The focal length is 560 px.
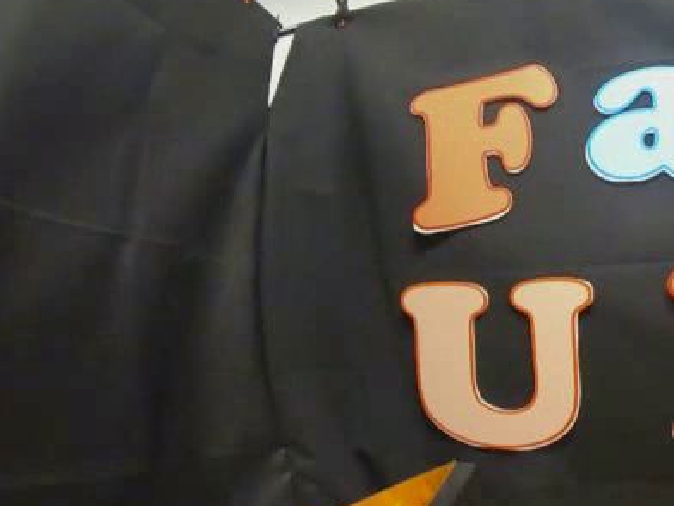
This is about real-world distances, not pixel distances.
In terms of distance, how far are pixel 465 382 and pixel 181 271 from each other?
1.522 feet

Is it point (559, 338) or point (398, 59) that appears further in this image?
point (398, 59)

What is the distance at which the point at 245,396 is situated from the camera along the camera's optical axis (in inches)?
34.46

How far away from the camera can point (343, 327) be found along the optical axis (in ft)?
2.919

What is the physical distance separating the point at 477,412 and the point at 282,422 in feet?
1.140

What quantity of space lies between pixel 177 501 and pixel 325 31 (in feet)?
3.203

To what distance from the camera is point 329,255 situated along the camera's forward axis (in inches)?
36.08

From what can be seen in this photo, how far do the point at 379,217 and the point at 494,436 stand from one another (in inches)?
16.28

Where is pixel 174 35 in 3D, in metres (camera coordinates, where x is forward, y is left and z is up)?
(0.878, 0.323, 0.399)

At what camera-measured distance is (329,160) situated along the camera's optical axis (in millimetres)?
958

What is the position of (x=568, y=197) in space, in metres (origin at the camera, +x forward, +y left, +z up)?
(0.693, -0.311, 0.086)

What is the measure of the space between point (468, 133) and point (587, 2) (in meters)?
0.320

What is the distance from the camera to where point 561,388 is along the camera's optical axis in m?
0.656

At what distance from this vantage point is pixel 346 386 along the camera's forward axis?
2.885 ft

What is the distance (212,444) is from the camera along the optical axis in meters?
0.784

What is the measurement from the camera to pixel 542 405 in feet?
2.196

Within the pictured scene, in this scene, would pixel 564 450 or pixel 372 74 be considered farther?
pixel 372 74

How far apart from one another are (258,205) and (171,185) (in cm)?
20.9

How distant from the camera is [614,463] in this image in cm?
60.0

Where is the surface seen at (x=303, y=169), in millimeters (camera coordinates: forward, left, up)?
(983, 65, 163)

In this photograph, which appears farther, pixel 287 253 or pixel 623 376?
pixel 287 253
